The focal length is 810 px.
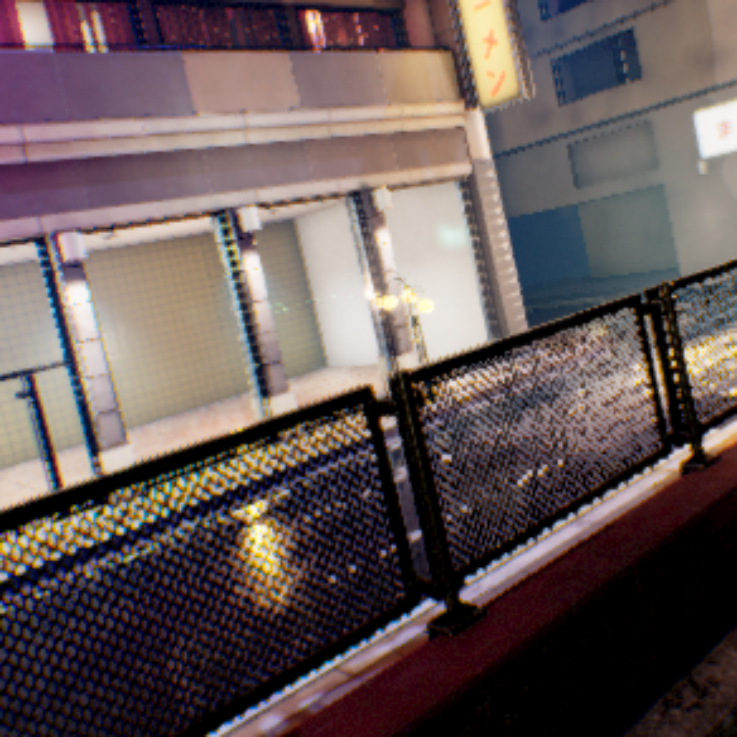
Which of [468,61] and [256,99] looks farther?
[468,61]

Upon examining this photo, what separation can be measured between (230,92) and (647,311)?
35.5 ft

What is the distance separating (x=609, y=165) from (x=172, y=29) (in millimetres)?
16441

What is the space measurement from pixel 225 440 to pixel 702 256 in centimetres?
2384

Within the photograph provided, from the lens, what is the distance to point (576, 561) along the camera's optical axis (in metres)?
4.47

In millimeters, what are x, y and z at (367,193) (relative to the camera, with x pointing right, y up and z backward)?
(76, 3541, -16052)

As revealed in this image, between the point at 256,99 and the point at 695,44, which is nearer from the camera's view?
the point at 256,99

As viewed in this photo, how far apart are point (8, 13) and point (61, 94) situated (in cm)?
244

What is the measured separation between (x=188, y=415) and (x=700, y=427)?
17351mm

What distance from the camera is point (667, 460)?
9344mm

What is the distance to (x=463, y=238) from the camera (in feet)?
60.0

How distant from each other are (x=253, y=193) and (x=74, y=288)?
11.2ft

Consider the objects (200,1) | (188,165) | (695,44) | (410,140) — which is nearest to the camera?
(188,165)

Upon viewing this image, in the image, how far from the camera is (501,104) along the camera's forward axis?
53.1ft

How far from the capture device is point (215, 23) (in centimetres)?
1594

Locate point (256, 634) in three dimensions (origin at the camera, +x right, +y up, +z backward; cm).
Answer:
(-92, -235, -783)

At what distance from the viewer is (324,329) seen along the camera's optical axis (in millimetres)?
24143

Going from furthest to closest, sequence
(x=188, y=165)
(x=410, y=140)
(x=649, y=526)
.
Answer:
(x=410, y=140), (x=188, y=165), (x=649, y=526)

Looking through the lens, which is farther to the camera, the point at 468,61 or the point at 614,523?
the point at 468,61

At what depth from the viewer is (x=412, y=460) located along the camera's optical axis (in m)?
4.29

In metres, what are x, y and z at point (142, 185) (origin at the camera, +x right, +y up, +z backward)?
(-3.51, 3.03, -13.66)

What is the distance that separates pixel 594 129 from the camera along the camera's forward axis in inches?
1041

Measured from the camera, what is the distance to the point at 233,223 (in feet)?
47.9
